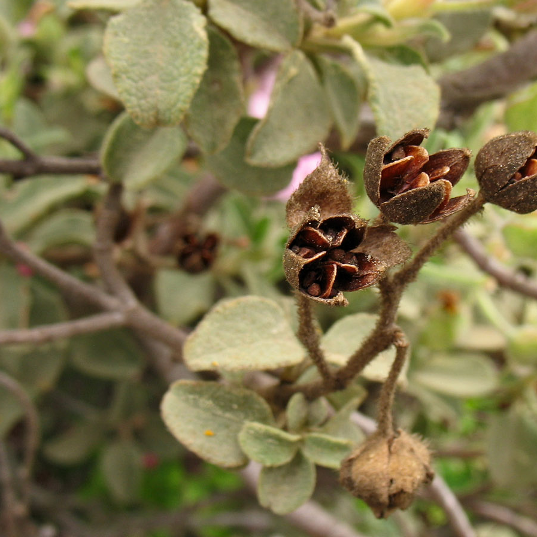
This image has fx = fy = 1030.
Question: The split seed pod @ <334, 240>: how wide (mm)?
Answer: My estimate is 10 mm.

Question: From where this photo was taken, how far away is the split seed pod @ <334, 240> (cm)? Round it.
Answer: I'd estimate 9 cm.

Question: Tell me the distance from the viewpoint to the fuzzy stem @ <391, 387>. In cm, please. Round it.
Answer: That's 10 cm.

